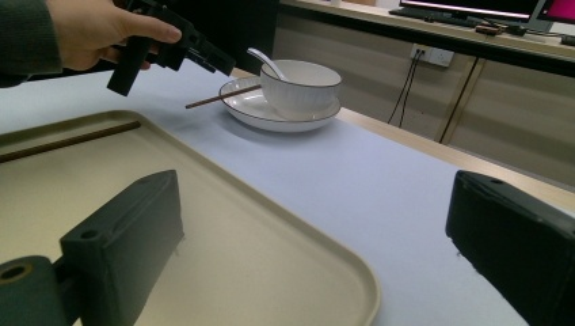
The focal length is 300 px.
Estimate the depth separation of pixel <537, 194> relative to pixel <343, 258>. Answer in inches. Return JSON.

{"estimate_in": 5.6}

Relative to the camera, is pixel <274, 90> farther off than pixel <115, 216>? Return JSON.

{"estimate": true}

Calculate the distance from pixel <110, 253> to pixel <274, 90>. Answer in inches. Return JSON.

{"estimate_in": 13.5}

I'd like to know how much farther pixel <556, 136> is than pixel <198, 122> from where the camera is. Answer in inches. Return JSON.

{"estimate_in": 28.8}

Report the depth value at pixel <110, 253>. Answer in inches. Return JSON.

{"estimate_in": 2.2}

